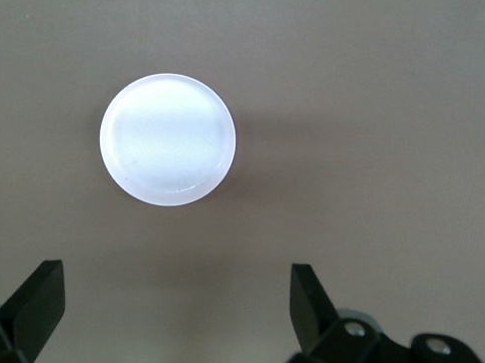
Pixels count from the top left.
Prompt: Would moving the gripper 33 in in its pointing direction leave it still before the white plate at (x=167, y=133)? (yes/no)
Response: No

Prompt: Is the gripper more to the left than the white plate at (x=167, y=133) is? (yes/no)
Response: No

